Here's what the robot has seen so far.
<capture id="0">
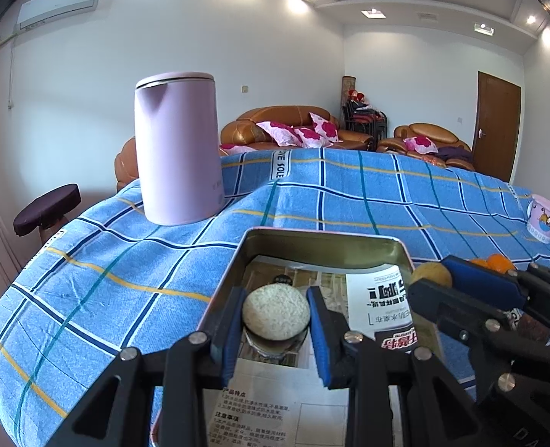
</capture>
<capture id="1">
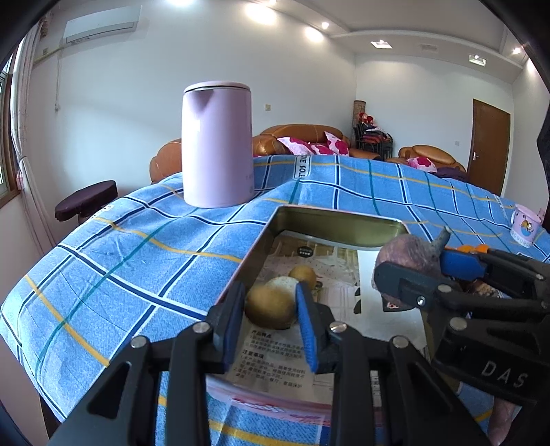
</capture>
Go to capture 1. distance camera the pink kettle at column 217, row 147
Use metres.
0.30
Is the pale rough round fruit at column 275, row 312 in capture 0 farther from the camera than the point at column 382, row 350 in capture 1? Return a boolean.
true
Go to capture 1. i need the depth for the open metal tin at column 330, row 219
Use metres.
0.23
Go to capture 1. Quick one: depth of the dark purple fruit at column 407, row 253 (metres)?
0.10
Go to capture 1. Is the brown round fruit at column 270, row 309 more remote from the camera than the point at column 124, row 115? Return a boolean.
false
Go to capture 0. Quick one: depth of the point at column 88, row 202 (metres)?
1.55
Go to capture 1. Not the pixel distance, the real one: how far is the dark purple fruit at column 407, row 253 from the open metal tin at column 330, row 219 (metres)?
0.13
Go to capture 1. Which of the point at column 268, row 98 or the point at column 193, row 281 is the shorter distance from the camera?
point at column 193, row 281
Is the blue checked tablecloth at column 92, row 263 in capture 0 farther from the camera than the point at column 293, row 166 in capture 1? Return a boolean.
false
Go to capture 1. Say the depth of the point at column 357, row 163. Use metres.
0.43
